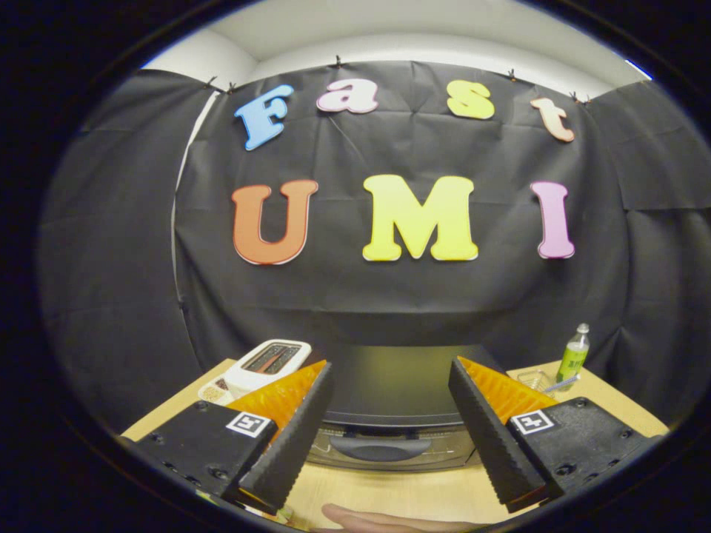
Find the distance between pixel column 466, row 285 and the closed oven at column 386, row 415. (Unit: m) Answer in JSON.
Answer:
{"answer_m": 0.568}
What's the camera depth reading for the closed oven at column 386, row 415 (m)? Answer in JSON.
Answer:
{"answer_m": 0.228}
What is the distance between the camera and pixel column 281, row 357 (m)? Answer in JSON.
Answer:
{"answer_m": 0.443}
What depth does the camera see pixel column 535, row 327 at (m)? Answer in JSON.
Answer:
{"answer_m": 0.638}
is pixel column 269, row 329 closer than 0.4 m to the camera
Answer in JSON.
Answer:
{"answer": false}
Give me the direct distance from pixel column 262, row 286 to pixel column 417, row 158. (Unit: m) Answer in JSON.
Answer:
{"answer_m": 0.731}
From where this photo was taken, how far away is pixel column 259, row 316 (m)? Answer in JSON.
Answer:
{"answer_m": 0.769}
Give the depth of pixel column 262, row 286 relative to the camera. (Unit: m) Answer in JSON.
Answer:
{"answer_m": 0.776}
